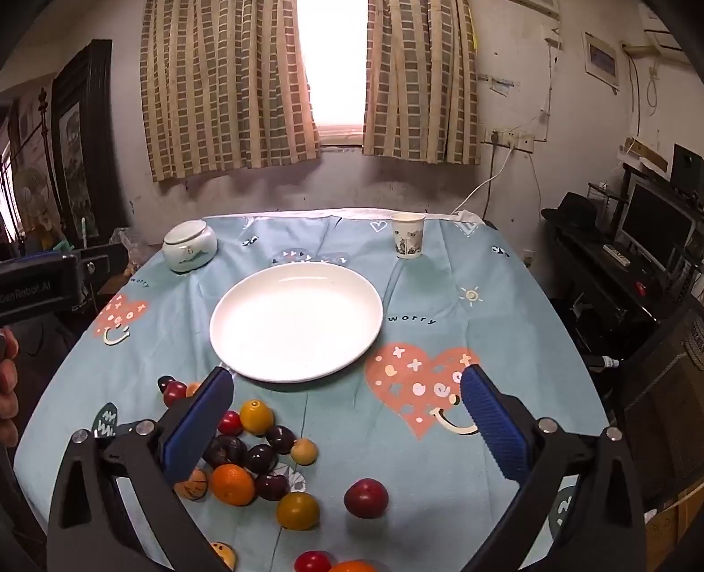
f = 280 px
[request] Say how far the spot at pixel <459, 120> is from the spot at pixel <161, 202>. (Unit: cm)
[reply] It comes to 150.8 centimeters.
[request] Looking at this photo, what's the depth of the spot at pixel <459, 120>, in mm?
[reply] 828 millimeters or so.
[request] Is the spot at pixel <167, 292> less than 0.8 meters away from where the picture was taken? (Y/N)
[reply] Y.
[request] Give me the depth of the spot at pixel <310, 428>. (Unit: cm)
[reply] It's about 27.4 centimeters away.
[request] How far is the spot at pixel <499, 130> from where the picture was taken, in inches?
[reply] It's 36.4 inches away.
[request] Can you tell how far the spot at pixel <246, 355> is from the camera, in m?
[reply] 0.350 meters from the camera.
